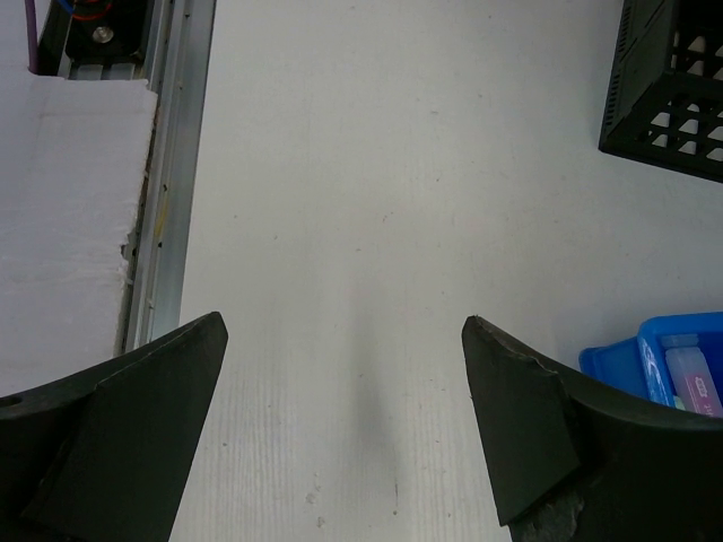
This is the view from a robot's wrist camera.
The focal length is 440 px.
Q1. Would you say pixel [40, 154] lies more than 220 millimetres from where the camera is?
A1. yes

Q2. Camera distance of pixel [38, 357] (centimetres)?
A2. Roughly 31.5 centimetres from the viewpoint.

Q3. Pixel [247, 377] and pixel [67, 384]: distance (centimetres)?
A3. Best guess: 23.0 centimetres.

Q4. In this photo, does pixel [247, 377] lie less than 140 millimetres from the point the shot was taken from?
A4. no

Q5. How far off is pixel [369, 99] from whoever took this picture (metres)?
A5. 0.389 metres.

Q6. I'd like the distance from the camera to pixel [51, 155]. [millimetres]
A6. 371 millimetres from the camera.

